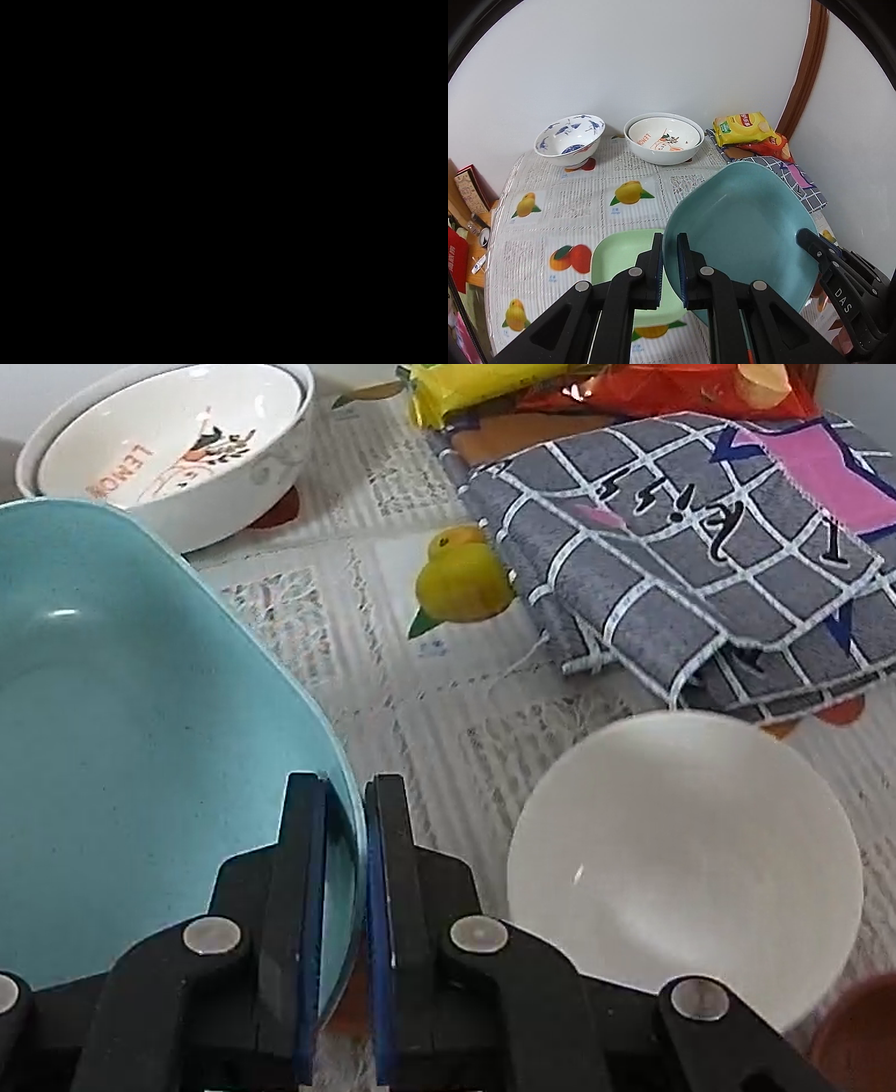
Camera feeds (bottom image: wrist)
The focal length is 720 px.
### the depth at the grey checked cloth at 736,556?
Maybe 0.338 meters.

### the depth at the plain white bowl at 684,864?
Maybe 0.263 meters.

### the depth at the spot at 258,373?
Maybe 0.425 meters.

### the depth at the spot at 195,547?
Maybe 0.377 meters.

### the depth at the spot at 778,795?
Maybe 0.243 meters.

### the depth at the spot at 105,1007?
Maybe 0.064 meters.

